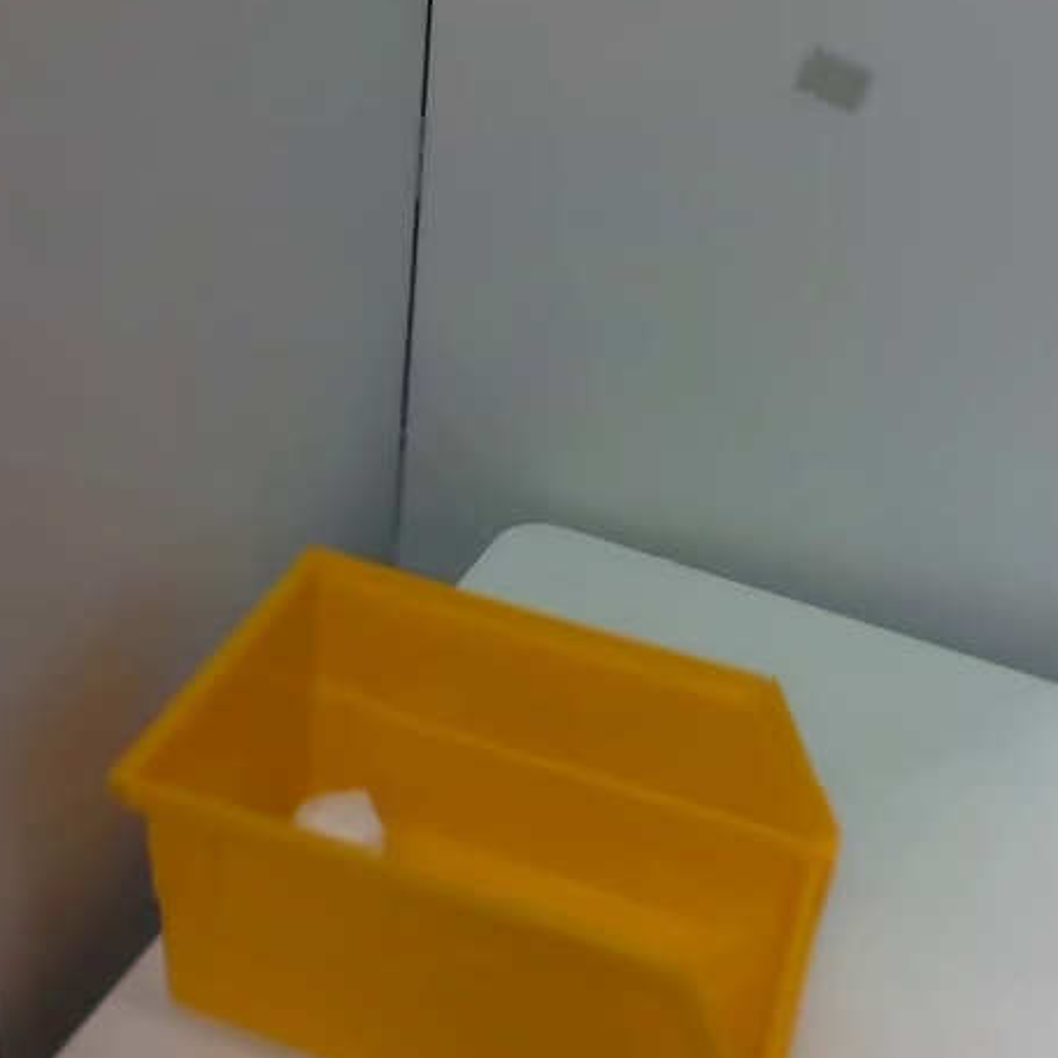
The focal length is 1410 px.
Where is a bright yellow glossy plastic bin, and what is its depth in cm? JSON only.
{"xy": [628, 973], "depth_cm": 39.7}
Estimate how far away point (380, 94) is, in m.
0.649
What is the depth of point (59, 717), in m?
0.495
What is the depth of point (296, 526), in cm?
67.5
